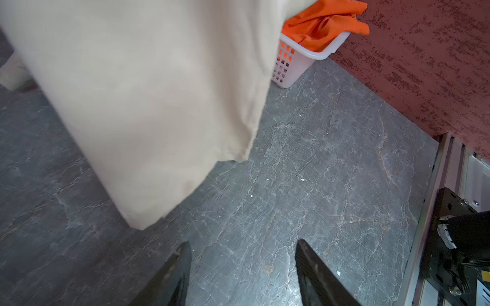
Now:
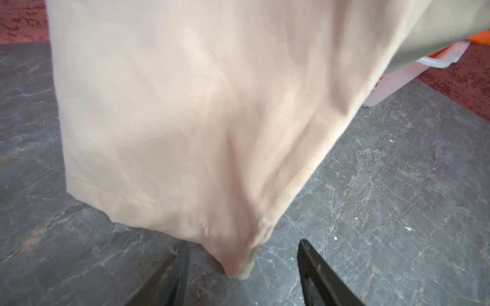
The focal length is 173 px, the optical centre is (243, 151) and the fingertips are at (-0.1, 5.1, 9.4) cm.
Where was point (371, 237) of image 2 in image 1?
[276, 190]
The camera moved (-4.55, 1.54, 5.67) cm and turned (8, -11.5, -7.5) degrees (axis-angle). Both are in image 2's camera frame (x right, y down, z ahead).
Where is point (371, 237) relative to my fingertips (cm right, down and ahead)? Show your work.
Same point in image 1: (276, 190)
Lens distortion: small
Without the rotation = (276, 190) rotated by (-8, 11.5, 7.5) degrees = (309, 227)
Shift in x = 309 - 371 = -62 px
Pixels from centre = 309 - 243 = 66 px
Depth = (focal length * move right - pixels from centre * move ahead) / shift = (173 * (-4.55) - 66 * 5.67) / (-62) = (-787.15 - 374.22) / (-62) = -1161.37 / (-62) = 18.7 cm
Right of the camera ~ 14.0 cm
Down from the camera ~ 8.7 cm
From the fingertips = (right, down, depth) - fingertips = (14.0, 8.7, 18.7) - (-0.1, 5.1, 9.4) = (14.1, 3.6, 9.3) cm
Would the fingertips close on that exact spot? no
